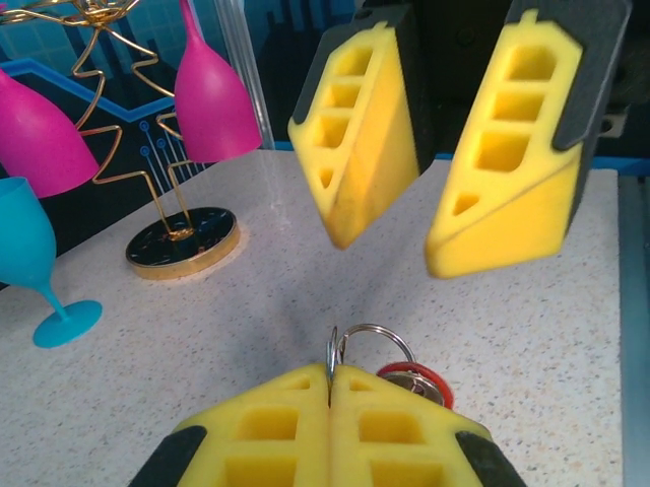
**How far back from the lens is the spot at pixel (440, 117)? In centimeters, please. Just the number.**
15.2

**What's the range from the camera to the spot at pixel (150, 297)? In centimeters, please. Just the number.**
47.1

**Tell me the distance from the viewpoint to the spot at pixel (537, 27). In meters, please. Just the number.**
0.093

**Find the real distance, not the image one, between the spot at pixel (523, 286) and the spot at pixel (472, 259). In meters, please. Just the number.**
0.334

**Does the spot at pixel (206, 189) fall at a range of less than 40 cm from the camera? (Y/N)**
N

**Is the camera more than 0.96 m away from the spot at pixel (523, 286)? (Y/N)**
N

